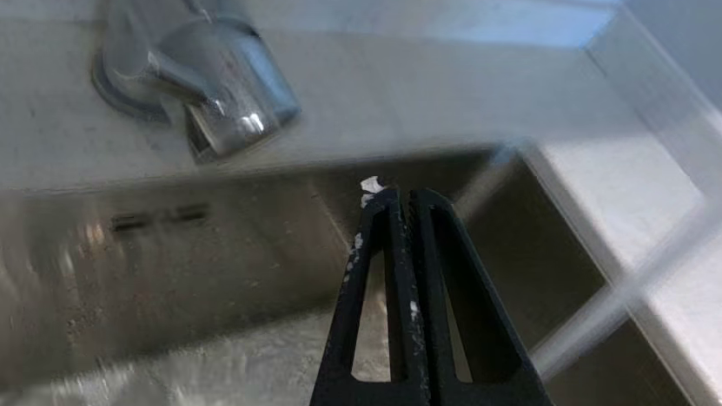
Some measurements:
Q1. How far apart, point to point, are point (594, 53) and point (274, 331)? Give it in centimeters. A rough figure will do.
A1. 39

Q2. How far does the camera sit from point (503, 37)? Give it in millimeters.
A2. 525

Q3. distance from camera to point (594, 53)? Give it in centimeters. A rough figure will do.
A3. 53

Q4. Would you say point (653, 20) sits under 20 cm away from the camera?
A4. No.

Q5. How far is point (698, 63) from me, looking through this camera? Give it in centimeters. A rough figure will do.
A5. 47

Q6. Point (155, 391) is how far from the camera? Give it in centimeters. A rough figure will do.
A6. 42

